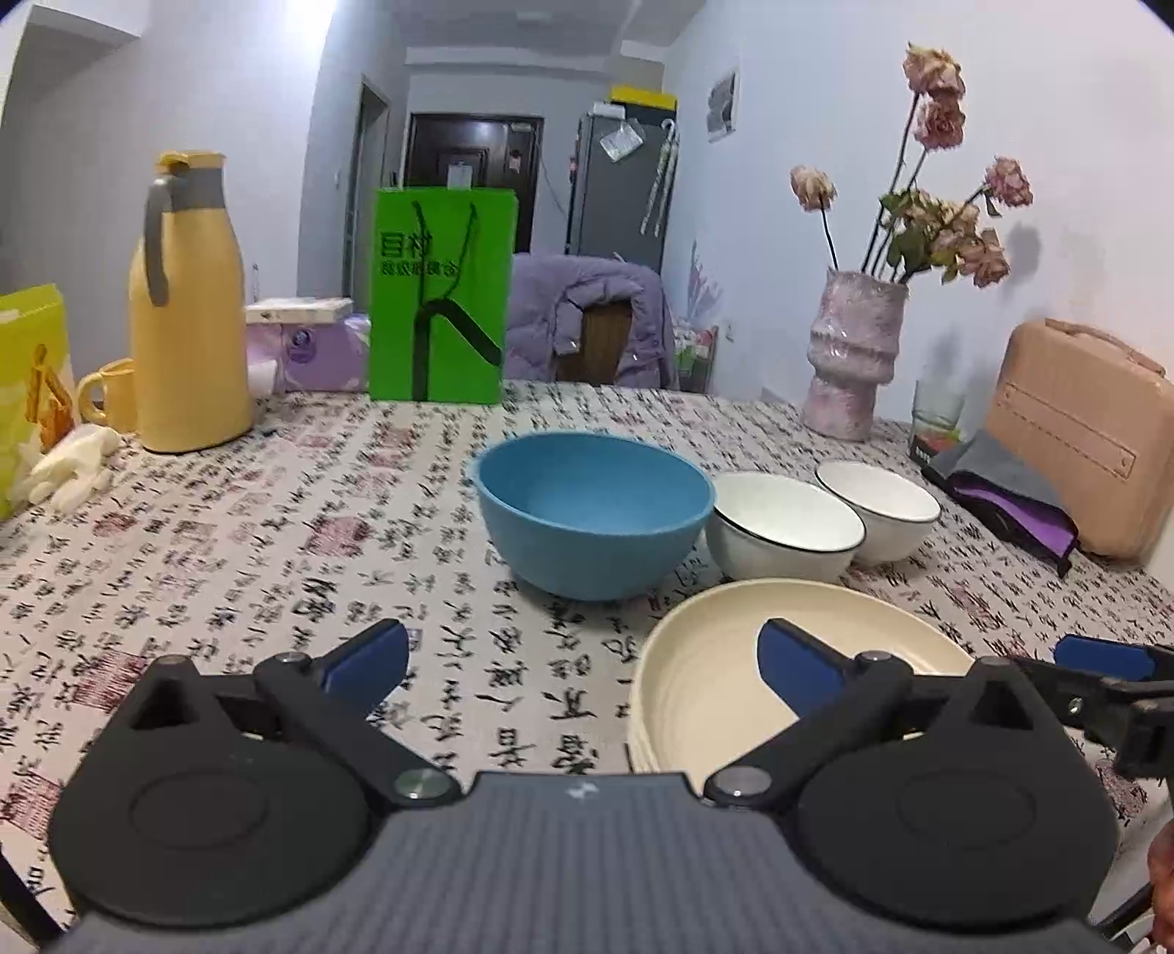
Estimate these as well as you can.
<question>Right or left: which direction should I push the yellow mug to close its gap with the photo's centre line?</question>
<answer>right</answer>
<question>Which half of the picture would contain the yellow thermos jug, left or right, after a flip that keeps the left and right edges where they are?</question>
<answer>left</answer>
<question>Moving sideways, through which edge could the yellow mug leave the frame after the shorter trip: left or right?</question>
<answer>left</answer>
